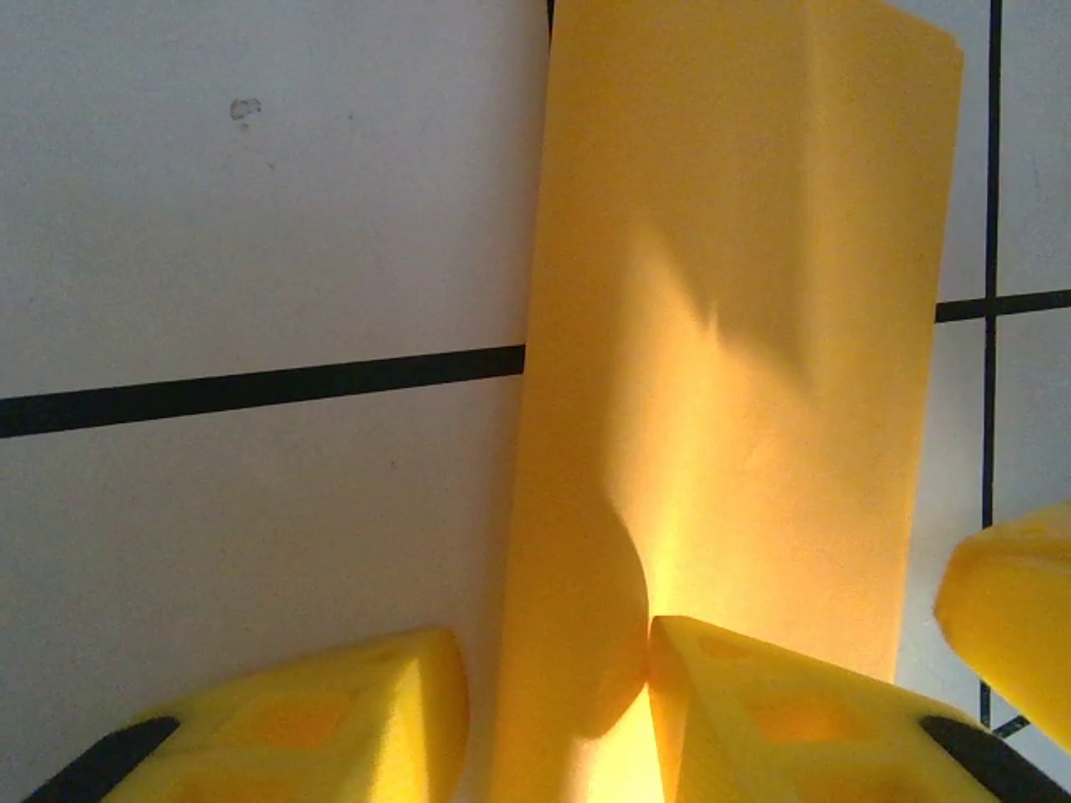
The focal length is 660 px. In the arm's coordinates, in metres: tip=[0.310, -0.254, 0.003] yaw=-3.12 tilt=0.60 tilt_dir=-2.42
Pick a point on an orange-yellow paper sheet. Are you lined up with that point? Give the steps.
Orange-yellow paper sheet: at (748, 151)
Where the gripper would land if lowered vertically: (542, 646)
Gap right in the image ≈ 0.032 m
Gap up in the image ≈ 0.071 m
Image right, in the arm's axes = (cos(yaw), sin(yaw)) = (cos(-3.12), sin(-3.12)) = (-1.000, -0.022)
Image up, in the arm's axes = (-sin(yaw), cos(yaw)) = (0.022, -1.000)
Move = gap right · image right + gap up · image up = 0.032 · (-1.000, -0.022) + 0.071 · (0.022, -1.000) = (-0.030, -0.072) m
New position = tip + move = (0.310, -0.254) + (-0.030, -0.072) = (0.280, -0.326) m
Length of the move = √((-0.030)² + (-0.072)²) = 0.078 m
Lined up (within 0.02 m)? 0.078 ≥ 0.02, so no
